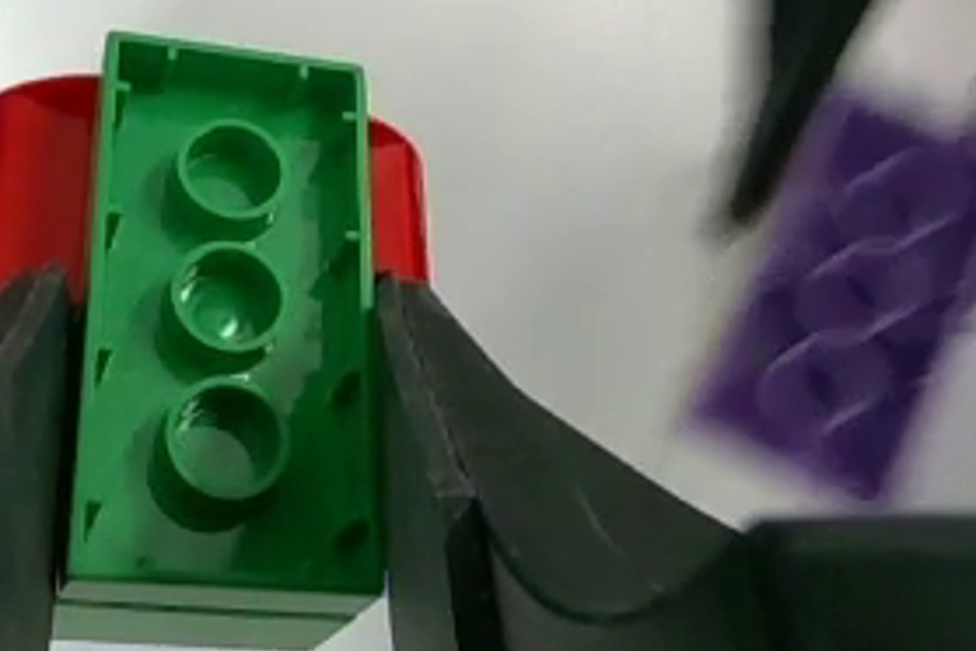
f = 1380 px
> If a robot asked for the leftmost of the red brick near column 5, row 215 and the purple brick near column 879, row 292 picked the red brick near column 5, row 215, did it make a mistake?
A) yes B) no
B)
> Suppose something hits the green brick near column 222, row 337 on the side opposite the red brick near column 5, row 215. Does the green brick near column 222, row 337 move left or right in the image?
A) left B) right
A)
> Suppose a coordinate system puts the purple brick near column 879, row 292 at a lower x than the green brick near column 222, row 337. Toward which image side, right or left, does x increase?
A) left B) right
A)
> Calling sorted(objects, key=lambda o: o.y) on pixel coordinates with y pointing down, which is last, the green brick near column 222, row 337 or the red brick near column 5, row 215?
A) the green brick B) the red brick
A)
